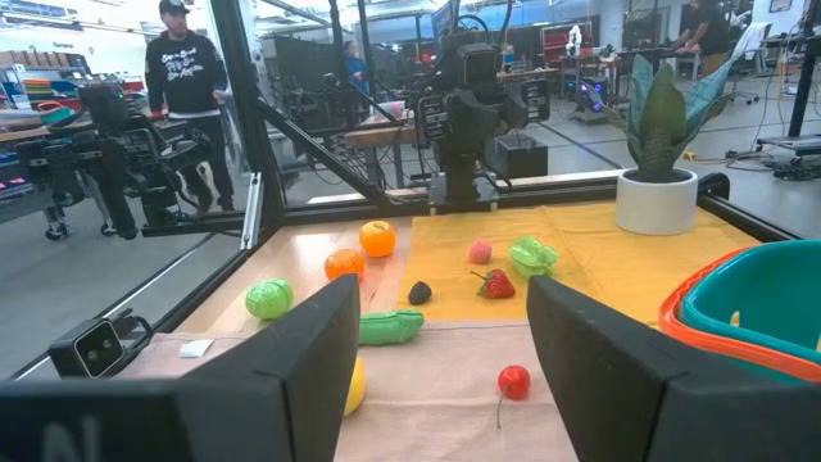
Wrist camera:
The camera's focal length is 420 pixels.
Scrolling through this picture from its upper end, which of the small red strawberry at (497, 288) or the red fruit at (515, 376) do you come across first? the small red strawberry
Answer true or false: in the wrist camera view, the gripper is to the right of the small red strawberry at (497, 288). false
